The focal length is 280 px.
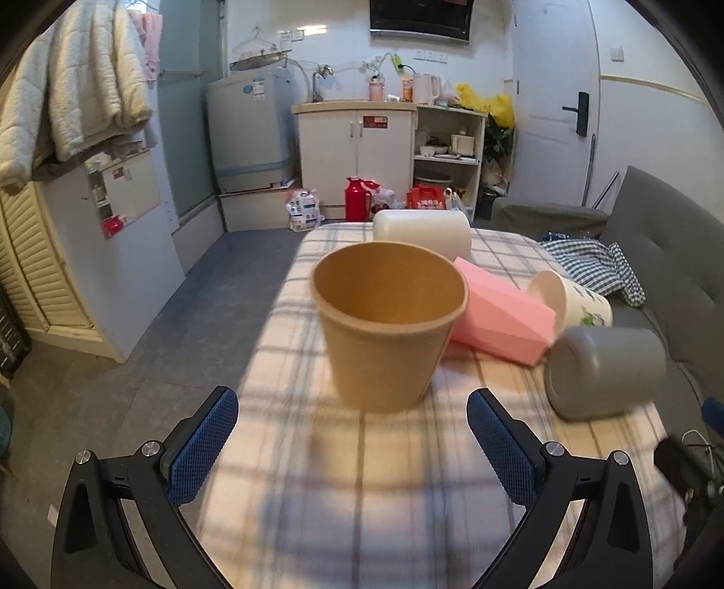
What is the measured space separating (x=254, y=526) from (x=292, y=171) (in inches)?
73.93

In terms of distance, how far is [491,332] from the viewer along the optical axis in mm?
189

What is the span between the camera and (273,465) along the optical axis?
0.147 metres

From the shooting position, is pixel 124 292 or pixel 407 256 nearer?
pixel 407 256

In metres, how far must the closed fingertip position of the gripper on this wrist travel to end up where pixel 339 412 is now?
0.059

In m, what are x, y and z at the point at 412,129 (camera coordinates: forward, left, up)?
(1.404, -0.368, 1.088)

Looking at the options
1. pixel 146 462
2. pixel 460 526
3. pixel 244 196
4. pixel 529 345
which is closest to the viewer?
pixel 146 462

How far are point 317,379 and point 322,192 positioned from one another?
169.5 centimetres

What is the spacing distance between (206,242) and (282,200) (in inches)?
21.45

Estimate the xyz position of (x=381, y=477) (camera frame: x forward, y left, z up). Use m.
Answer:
(0.142, -0.017, -0.098)

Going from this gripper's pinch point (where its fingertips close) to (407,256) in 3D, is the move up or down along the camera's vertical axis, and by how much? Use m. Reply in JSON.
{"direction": "up", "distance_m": 0.070}

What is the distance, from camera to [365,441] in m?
0.161

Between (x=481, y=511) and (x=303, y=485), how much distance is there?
0.107m

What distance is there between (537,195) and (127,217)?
2196 mm

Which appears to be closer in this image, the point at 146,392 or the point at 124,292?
the point at 146,392

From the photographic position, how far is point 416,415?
17.5cm

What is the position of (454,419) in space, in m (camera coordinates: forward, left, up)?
(0.171, -0.070, -0.075)

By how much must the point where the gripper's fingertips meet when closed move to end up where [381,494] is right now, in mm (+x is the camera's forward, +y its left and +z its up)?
(3, -17, -71)

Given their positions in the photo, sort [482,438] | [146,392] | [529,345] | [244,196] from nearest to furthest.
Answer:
[482,438] < [529,345] < [146,392] < [244,196]

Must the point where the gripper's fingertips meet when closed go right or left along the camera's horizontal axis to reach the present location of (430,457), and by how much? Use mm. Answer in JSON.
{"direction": "right", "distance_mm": 49}

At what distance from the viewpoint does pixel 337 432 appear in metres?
0.166

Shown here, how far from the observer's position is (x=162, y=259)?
1.090m

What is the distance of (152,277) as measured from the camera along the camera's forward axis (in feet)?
3.362

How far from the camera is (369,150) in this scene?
1.501m

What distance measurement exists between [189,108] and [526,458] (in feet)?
6.165

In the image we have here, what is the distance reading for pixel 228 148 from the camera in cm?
139.5

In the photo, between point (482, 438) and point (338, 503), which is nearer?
point (482, 438)
